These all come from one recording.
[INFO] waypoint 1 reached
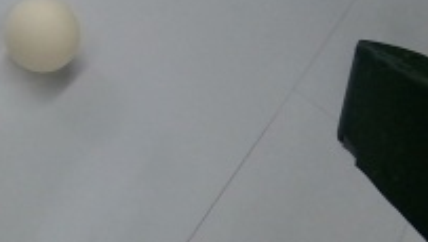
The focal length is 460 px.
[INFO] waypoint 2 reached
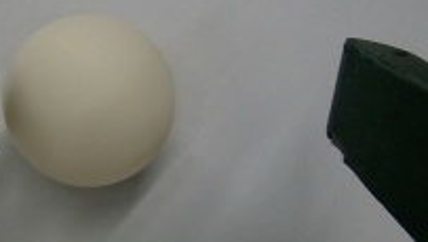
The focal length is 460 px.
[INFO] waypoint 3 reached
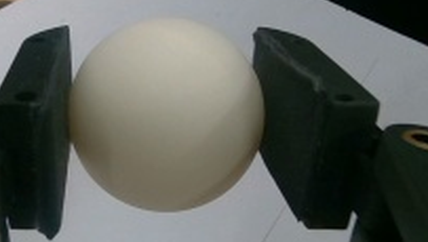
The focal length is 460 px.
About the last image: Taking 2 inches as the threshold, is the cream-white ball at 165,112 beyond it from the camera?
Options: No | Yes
Yes
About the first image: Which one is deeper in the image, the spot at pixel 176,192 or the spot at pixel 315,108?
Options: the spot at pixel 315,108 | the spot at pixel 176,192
the spot at pixel 315,108
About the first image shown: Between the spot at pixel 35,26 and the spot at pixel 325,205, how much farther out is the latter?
2 inches
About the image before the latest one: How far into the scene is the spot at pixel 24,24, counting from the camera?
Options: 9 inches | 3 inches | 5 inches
5 inches
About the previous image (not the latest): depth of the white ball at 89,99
3 inches
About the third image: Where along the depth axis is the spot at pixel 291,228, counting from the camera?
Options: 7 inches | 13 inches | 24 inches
13 inches
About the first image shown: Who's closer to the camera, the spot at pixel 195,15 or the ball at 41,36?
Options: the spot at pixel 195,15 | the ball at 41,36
the ball at 41,36
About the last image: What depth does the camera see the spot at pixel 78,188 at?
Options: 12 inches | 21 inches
12 inches
